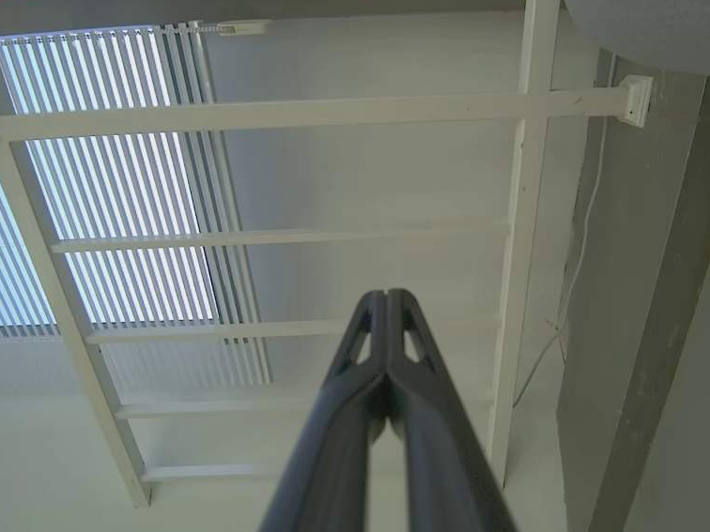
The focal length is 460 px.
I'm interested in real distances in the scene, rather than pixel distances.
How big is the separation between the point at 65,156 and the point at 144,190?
14.3cm

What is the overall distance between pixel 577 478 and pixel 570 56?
2.692ft

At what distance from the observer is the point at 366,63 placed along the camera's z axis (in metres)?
0.785

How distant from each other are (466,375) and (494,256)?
271 mm

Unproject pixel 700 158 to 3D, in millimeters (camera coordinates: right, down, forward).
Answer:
(460, -144, 586)

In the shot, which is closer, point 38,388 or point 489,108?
point 489,108

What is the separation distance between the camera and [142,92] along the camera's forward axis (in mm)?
786

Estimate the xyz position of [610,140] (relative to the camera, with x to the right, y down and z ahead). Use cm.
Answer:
(39.3, -19.4, 68.8)

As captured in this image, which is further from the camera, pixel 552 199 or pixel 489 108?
pixel 552 199

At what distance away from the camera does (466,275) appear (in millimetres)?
965

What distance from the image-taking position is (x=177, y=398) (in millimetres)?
1072

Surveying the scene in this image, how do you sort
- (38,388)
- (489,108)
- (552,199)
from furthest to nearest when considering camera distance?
(38,388) > (552,199) > (489,108)

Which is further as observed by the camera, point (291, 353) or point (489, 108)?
point (291, 353)

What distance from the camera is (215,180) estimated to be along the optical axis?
34.17 inches

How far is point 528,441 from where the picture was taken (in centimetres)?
107.9

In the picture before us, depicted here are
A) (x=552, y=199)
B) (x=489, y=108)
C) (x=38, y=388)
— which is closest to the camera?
(x=489, y=108)

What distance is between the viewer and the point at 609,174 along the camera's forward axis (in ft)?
2.279

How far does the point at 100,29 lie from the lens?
2.405 ft

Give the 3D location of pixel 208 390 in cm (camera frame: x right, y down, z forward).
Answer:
(-33.7, 28.9, 107.1)

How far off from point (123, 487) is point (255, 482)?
294 mm

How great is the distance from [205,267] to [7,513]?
2.365 ft

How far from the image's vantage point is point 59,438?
1.066m

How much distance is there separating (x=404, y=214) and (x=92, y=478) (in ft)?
2.967
